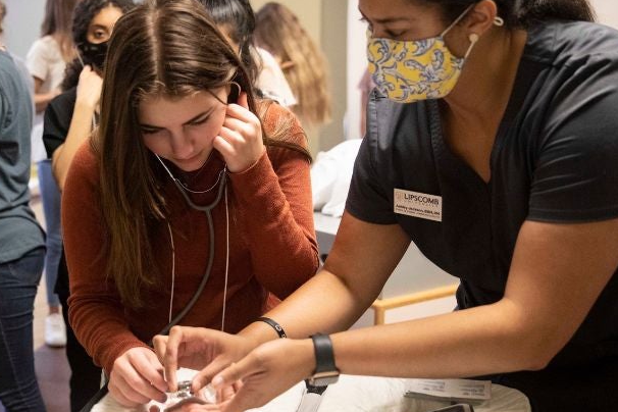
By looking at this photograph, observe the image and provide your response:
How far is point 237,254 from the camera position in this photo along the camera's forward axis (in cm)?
130

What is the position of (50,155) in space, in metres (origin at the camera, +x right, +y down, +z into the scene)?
(-0.79, -0.15, 2.31)

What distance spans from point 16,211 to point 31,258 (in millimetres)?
141

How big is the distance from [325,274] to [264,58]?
1.64 m

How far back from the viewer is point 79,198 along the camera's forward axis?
1.22m

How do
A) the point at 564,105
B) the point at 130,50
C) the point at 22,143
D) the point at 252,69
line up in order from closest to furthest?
the point at 564,105 < the point at 130,50 < the point at 252,69 < the point at 22,143

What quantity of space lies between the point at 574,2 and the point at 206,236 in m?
0.65

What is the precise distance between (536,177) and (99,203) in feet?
2.19

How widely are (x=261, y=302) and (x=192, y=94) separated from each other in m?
0.43

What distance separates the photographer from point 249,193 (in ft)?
3.95

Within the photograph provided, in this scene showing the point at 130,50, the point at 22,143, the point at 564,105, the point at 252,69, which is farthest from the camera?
the point at 22,143

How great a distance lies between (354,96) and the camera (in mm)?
4414

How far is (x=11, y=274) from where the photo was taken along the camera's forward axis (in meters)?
2.06

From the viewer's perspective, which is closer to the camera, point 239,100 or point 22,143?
point 239,100

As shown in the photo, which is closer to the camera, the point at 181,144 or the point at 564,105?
the point at 564,105

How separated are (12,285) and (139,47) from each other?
1.19 metres

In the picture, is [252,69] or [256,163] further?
[252,69]

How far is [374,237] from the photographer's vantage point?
1.20 metres

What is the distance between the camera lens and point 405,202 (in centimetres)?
114

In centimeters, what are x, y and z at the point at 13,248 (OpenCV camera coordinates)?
(-80, 12, 206)

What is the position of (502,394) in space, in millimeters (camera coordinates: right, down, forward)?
(260, 254, 1055)

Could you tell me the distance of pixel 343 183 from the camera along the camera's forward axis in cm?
279

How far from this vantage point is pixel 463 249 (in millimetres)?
1123
